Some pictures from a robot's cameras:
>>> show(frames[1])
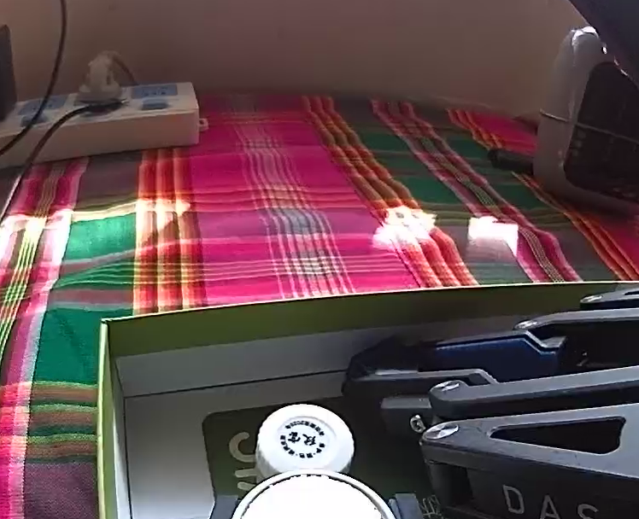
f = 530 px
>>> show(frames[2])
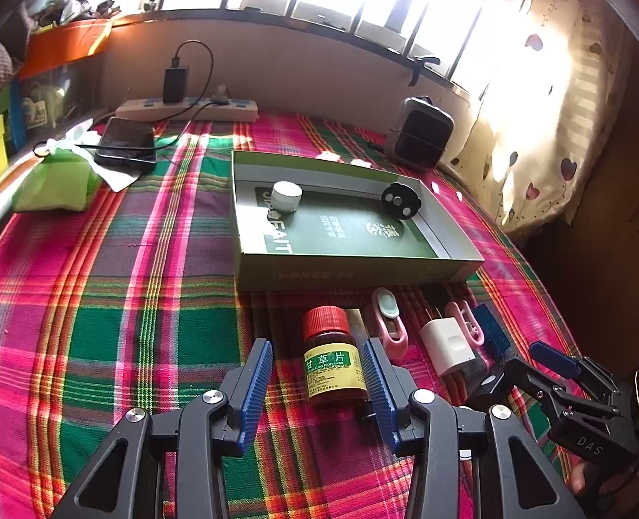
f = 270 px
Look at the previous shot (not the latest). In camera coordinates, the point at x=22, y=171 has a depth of 27.2 cm.
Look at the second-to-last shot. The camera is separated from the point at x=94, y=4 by 38.6 cm.
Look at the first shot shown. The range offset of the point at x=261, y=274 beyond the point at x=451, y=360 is 7.0 cm.
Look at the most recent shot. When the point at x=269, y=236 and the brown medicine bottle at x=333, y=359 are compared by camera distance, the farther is the point at x=269, y=236.
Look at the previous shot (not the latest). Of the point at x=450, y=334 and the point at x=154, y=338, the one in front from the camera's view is the point at x=154, y=338.
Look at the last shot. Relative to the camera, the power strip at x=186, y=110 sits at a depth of 34.7 cm.
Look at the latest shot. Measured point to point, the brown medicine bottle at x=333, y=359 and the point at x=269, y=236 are 12.3 cm apart.
